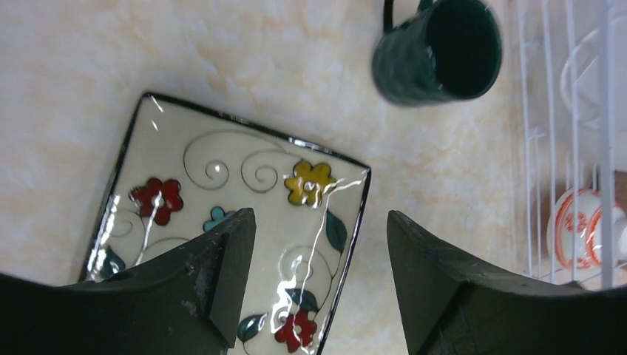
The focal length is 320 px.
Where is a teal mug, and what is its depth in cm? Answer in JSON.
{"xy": [438, 53], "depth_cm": 33.4}
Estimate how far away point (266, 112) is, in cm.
29.2
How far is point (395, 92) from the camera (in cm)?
30.8
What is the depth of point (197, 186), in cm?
26.5
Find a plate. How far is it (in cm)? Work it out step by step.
Position in the image: (205, 166)
Opposite edges: (108, 192), (345, 273)
Size in the image = √((345 − 108)² + (273 − 192)²) = 250 px
Actual size ≈ 21.5 cm
Distance = focal length × actual size / size in the image = 320 × 21.5 / 250 = 27.5 cm
